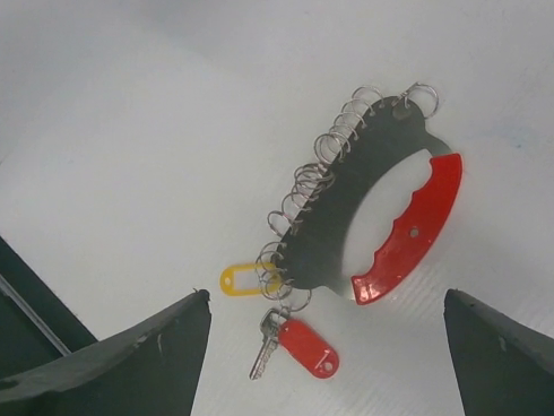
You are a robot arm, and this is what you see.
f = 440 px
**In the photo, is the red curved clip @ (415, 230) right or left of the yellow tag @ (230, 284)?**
Right.

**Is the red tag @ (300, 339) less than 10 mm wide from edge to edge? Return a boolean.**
False

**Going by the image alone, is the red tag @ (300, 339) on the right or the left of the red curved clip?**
Left.

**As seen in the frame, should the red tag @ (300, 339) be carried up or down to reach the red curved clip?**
Up.

